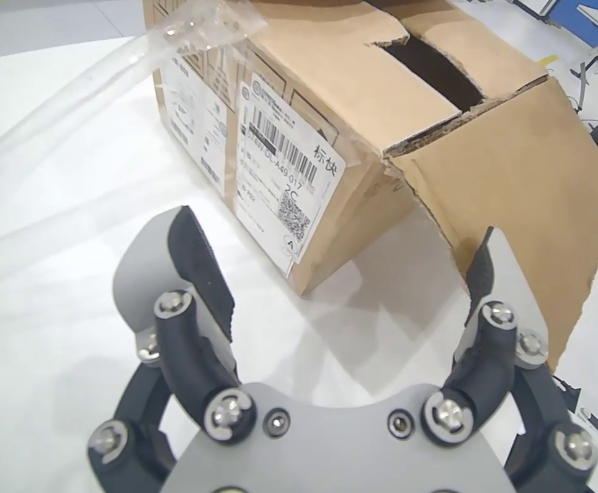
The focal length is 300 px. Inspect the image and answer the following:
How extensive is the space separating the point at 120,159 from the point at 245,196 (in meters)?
0.140

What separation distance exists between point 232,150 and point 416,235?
0.677ft

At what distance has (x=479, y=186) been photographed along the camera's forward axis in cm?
13.3

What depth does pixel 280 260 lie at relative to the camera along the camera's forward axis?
239 millimetres

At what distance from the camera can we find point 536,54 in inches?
110.76

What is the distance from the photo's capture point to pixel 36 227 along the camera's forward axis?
0.777 feet

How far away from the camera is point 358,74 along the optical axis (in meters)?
0.140

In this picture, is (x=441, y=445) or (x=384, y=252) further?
(x=384, y=252)

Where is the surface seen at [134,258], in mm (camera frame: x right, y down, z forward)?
(-48, 3, 92)

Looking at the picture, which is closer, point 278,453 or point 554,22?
point 278,453

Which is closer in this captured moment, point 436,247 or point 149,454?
point 149,454

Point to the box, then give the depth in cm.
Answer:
(368, 92), 13.4 cm

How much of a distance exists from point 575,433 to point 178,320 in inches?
3.80

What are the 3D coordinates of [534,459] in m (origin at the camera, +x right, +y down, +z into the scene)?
(0.050, 0.047, 0.059)

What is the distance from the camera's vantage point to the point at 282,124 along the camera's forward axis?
0.153m

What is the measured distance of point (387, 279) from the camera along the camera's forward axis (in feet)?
0.899

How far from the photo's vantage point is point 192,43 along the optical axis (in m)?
0.140

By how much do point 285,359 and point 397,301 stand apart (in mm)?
111
